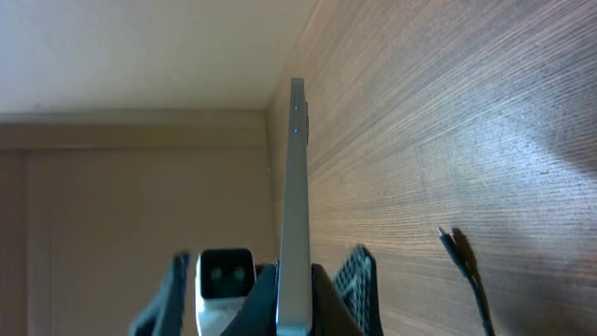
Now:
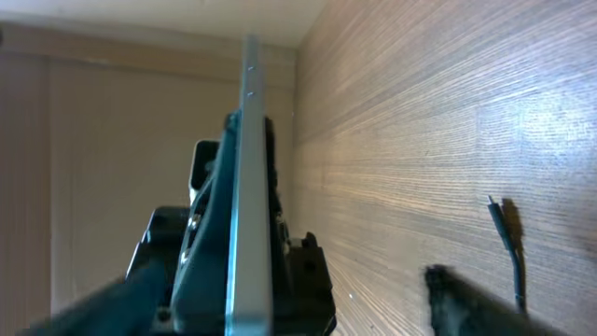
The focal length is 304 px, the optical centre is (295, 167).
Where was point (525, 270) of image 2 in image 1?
[485, 295]
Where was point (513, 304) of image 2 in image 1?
[482, 331]
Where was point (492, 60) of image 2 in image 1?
[417, 106]
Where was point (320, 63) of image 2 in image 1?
[285, 120]
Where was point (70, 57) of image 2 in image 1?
[46, 146]
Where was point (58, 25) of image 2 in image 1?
[34, 119]
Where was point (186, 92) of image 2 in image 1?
[163, 164]
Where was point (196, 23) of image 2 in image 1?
[166, 100]
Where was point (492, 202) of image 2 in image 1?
[442, 232]
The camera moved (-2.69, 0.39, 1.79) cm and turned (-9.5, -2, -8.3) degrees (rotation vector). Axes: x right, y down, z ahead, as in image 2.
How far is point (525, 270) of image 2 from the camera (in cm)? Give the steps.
In image 1: (485, 295)
Lens distortion: small
Without the rotation = (485, 295) rotated by (9.5, 2, 8.3) degrees = (472, 266)
Shift in x = 472 - 525 = -53 px
Pixels from centre = 472 - 295 = 177 px
Depth = (focal length * move right - pixels from centre * move ahead) / shift = (304 * (-2.69) - 177 * 1.79) / (-53) = (-817.76 - 316.83) / (-53) = -1134.59 / (-53) = 21.4 cm
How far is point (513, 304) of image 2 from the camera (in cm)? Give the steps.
In image 1: (482, 331)
Lens distortion: small
Without the rotation = (482, 331) rotated by (9.5, 2, 8.3) degrees = (461, 297)
Shift in x = 461 - 513 = -52 px
Pixels from centre = 461 - 295 = 166 px
Depth = (focal length * move right - pixels from centre * move ahead) / shift = (304 * (-2.69) - 166 * 1.79) / (-52) = (-817.76 - 297.14) / (-52) = -1114.9 / (-52) = 21.4 cm
